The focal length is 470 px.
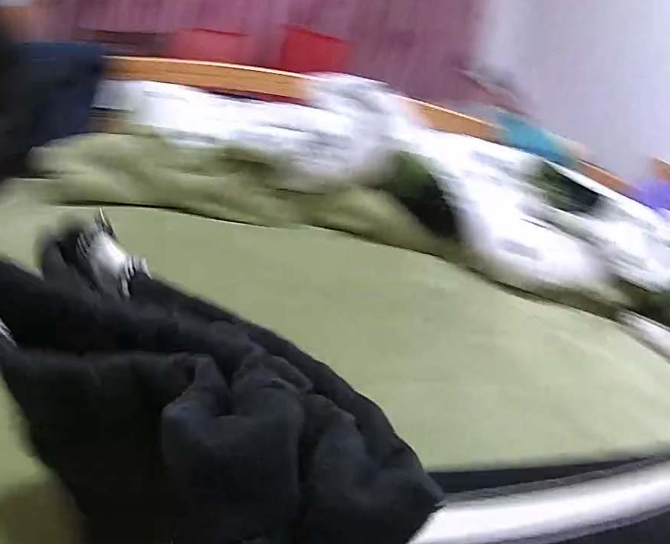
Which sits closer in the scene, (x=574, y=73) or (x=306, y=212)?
(x=306, y=212)

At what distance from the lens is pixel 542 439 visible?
42.5 cm

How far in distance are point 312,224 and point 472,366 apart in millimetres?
398

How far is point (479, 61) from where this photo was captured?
2.451 metres

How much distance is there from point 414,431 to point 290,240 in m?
0.421

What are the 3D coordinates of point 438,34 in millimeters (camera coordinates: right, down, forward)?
(603, -1327, 2332)

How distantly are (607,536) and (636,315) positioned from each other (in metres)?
0.659

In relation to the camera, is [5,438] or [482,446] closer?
[5,438]

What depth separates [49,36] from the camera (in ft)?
5.947

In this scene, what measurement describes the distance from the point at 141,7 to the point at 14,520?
2346mm

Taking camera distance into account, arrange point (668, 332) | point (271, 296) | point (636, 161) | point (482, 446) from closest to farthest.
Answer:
point (482, 446) < point (271, 296) < point (668, 332) < point (636, 161)

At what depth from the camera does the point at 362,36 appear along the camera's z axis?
2.240 m

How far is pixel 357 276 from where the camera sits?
669mm

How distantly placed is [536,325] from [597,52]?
1786 millimetres

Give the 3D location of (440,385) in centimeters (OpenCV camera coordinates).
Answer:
(11.2, 11.4, 46.9)

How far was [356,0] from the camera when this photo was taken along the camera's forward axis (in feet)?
7.044

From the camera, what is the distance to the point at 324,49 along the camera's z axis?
6.877ft

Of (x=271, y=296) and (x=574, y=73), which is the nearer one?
(x=271, y=296)

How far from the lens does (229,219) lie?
2.502 ft

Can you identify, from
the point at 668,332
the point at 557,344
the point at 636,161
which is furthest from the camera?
the point at 636,161

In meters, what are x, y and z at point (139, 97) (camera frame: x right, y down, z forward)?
(-0.392, -0.383, 0.880)

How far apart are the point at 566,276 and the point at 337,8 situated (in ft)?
6.384

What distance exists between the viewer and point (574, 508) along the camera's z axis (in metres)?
0.319
